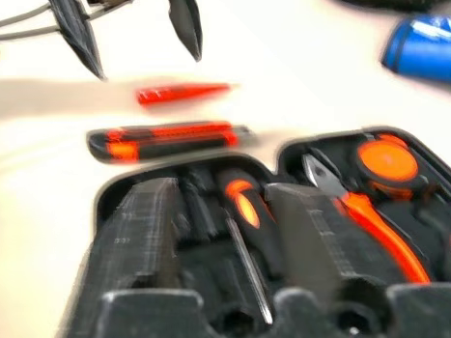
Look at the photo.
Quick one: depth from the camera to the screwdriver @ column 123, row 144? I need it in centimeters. Approximately 31.1 centimeters.
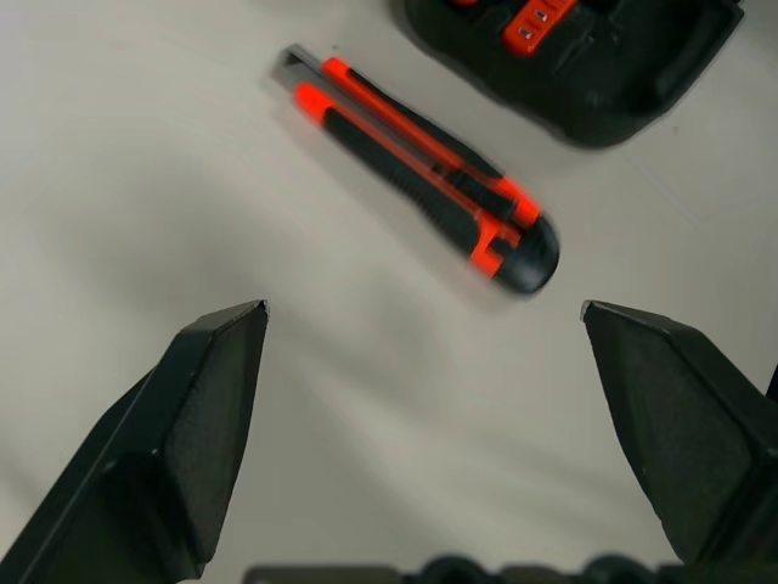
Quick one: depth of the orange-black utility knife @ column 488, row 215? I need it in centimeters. Approximately 19.8 centimeters.
